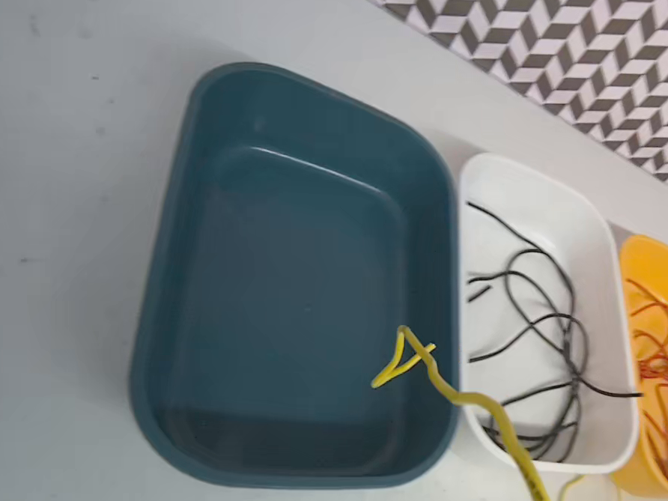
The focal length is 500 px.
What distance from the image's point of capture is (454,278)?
1.152ft

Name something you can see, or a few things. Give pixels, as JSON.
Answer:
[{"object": "yellow cable", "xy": [529, 475]}]

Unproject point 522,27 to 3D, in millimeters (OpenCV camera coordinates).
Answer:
(198, -224, 538)

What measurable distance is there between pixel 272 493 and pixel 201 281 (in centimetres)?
13.3

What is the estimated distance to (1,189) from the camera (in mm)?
385

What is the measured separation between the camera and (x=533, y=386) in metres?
0.42

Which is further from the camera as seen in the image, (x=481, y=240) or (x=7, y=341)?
(x=481, y=240)

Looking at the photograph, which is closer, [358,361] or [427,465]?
[427,465]

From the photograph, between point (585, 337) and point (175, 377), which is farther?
point (585, 337)

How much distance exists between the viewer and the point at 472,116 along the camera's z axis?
0.56 meters

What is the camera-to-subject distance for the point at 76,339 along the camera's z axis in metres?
0.35

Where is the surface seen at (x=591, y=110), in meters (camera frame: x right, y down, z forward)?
(0.313, -0.170, 0.590)

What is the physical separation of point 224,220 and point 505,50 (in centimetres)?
35.8

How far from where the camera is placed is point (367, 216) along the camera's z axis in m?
0.44

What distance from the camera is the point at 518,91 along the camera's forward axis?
600mm

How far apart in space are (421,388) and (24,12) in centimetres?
34.6

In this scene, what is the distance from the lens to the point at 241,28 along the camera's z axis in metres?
0.52

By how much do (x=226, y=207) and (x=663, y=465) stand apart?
44.4 centimetres
